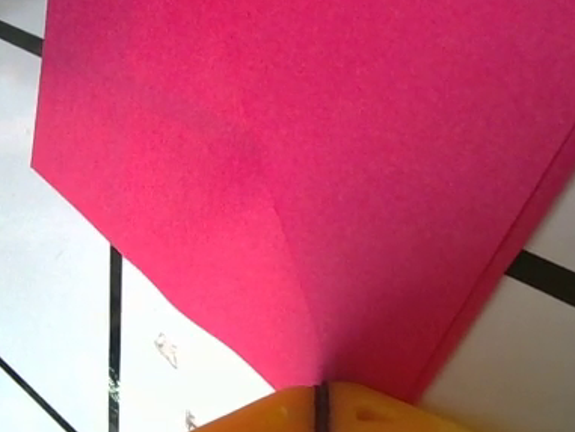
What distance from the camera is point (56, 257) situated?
139 millimetres

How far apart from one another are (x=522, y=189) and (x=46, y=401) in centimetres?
14.8

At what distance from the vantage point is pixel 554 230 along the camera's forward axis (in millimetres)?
65

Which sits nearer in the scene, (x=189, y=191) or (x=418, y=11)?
(x=418, y=11)

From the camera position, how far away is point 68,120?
0.391 ft

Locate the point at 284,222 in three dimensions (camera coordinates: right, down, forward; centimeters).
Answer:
(0.0, 0.1, 9.0)

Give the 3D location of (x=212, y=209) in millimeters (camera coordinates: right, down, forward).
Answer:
(-12, -1, 100)

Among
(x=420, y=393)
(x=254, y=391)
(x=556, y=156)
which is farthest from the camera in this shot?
(x=254, y=391)

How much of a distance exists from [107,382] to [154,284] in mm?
39

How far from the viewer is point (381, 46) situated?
2.81 inches

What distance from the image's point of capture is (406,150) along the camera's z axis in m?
0.073

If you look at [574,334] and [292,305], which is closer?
[574,334]

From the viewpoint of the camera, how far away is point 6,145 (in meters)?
0.139

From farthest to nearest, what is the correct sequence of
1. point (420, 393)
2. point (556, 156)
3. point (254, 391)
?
point (254, 391)
point (420, 393)
point (556, 156)

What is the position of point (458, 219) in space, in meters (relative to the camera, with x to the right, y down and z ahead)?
(0.021, 0.000, 0.072)

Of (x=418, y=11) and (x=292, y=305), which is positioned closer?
(x=418, y=11)

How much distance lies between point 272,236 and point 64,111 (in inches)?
2.17

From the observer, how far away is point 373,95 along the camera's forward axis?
74mm

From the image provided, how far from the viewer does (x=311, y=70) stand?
0.259ft

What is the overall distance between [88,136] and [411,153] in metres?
0.070

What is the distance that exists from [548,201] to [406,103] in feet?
0.065

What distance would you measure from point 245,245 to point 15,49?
0.226 ft

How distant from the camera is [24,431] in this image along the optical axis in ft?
0.604
